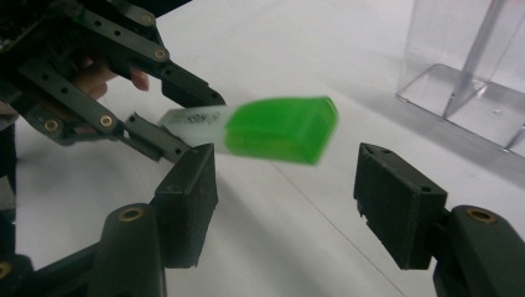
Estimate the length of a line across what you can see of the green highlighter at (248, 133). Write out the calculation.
True size ~ 2.3 cm
Endpoints: (248, 102), (249, 155)
Apparent size = sqrt((249 - 248)**2 + (155 - 102)**2) = 53 px
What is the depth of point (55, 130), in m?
0.121
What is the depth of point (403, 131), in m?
0.201
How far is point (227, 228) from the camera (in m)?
0.185
